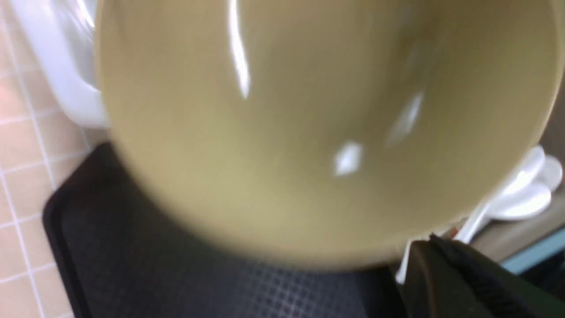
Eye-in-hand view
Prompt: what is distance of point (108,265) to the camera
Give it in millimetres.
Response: 374 mm

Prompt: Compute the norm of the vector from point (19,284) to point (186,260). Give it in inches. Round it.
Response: 6 in

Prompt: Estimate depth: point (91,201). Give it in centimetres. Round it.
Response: 38 cm

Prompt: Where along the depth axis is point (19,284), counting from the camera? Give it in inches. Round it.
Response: 14 in

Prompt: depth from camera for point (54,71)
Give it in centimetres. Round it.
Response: 27 cm

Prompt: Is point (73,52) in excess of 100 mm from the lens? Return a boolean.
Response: True

